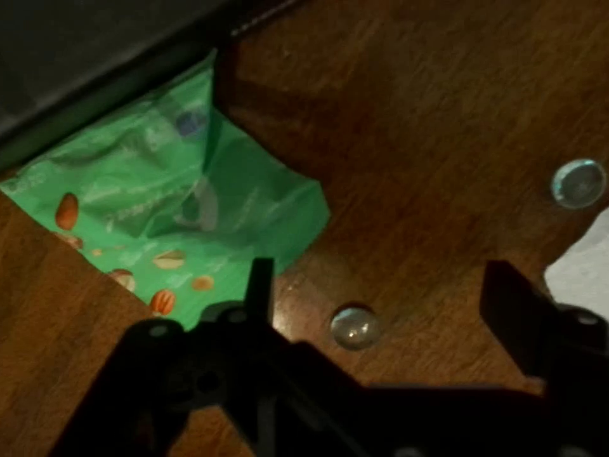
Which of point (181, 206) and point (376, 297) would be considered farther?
point (376, 297)

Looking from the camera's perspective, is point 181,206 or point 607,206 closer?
point 181,206

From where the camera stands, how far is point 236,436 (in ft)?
0.67

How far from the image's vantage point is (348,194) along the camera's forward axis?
17.9 cm

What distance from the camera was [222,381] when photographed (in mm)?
116

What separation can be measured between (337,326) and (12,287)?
0.13m

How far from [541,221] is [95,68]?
0.548ft

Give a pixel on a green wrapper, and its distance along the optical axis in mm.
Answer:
(167, 209), 145 mm

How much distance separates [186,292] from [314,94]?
0.290ft

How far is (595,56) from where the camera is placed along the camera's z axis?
0.563 ft

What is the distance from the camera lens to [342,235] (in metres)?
0.18

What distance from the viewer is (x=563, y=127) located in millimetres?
178

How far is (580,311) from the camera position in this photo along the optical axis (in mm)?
124

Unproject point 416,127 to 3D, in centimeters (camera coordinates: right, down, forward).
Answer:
(4.1, -3.7, 17.4)

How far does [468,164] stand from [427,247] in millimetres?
36

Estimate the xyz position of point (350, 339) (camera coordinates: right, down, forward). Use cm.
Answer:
(1.9, 4.6, 19.4)

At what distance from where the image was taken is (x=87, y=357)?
0.623 ft

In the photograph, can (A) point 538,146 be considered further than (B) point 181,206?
Yes
